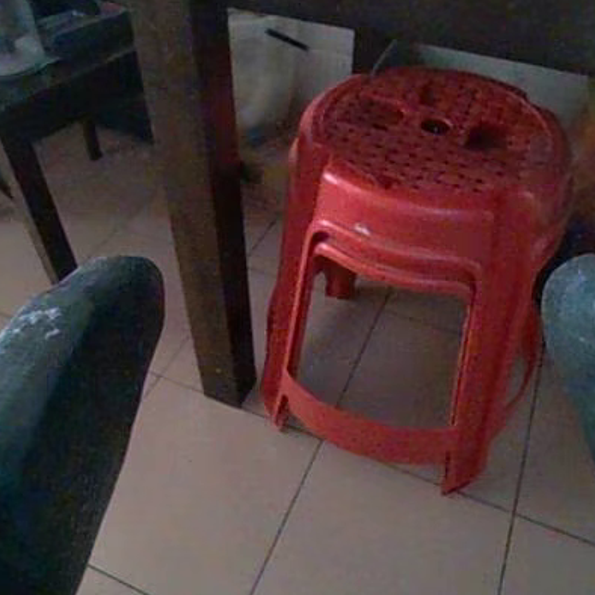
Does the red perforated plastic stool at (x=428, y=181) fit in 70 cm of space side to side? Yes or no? yes
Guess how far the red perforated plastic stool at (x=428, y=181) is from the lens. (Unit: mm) about 577 mm
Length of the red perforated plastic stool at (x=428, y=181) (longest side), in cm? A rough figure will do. about 49 cm
